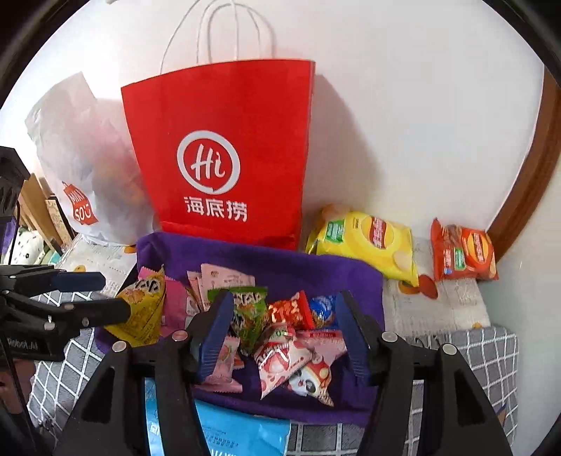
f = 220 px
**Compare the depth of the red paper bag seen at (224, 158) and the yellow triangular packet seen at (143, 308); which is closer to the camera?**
yellow triangular packet

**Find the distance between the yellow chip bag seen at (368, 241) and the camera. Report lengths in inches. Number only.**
12.4

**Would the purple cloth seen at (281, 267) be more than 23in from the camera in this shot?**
No.

